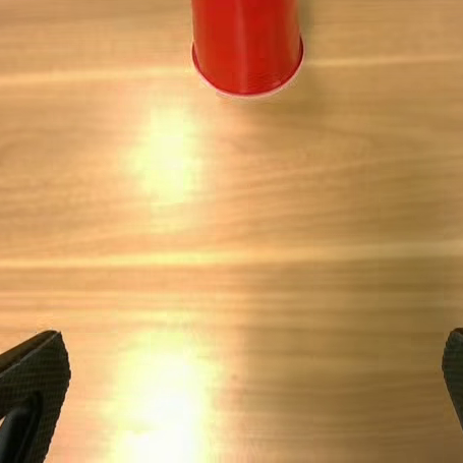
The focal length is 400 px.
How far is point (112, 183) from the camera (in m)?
0.309
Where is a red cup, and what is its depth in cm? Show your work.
Location: (246, 51)
Endpoints: (195, 35), (300, 33)
Size in pixels = sqrt((300 - 195)^2 + (35 - 33)^2) = 105 px
Real size: about 8.1 cm
Distance = focal length * real size / size in pixels = 400 * 8.1 / 105 = 30.9 cm
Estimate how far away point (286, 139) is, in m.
0.316
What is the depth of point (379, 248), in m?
0.288
